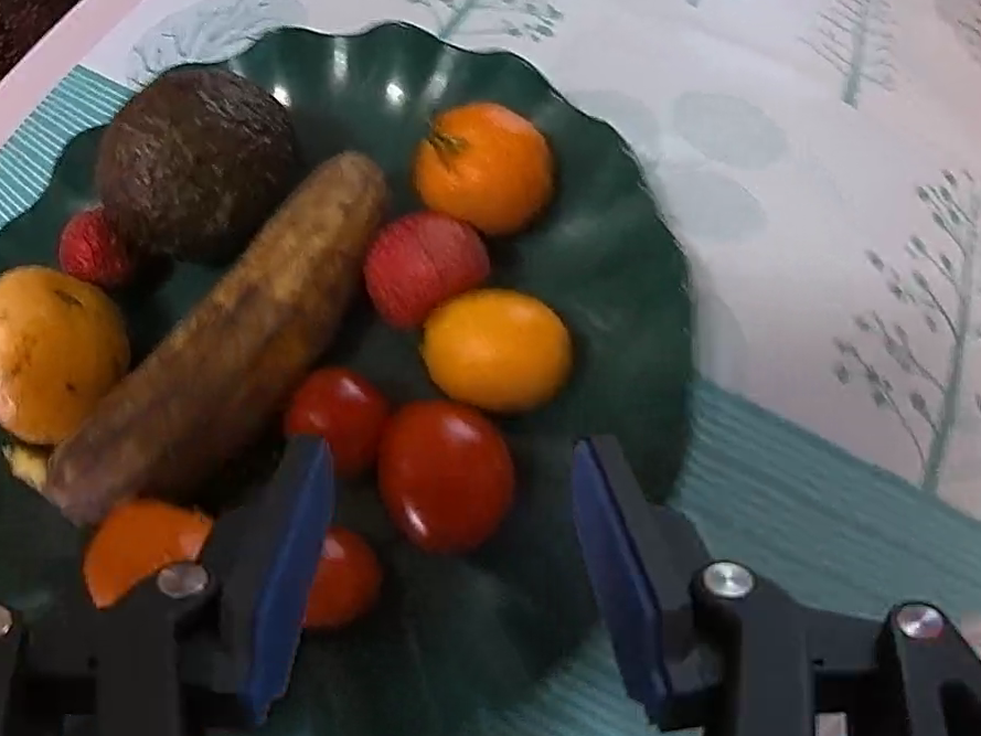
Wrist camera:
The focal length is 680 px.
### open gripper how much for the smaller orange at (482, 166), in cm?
The estimated width of the smaller orange at (482, 166) is 4 centimeters.

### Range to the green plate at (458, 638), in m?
The depth of the green plate at (458, 638) is 0.15 meters.

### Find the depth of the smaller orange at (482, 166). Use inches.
Seen from the camera, the smaller orange at (482, 166) lies at a depth of 7 inches.

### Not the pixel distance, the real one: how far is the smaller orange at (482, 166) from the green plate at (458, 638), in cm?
distance from the smaller orange at (482, 166) to the green plate at (458, 638) is roughly 13 centimeters

